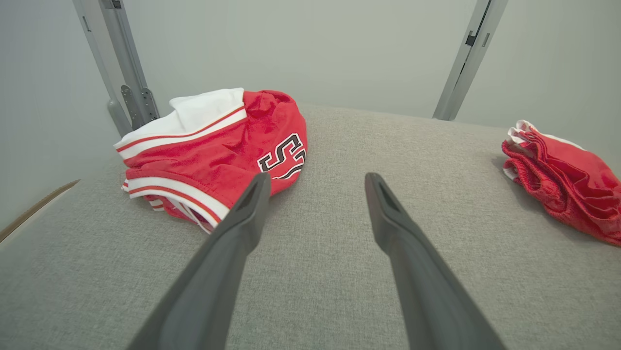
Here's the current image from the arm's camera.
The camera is 19 centimetres above the tabletop.
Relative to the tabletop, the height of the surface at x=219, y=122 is 4 centimetres.
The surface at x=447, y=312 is 13 centimetres above the tabletop.
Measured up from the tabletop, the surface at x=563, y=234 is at 0 centimetres.
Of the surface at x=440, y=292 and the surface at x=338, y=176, the surface at x=440, y=292 is higher.
